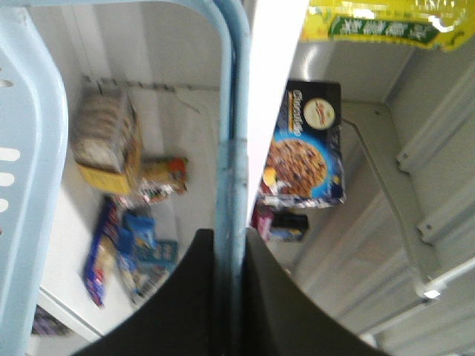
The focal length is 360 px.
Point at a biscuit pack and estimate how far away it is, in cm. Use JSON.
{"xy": [302, 176], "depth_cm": 46.1}
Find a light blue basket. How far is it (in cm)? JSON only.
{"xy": [33, 110], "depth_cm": 23.1}
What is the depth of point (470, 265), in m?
0.46
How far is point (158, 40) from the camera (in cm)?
61.8
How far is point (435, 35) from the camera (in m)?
0.31
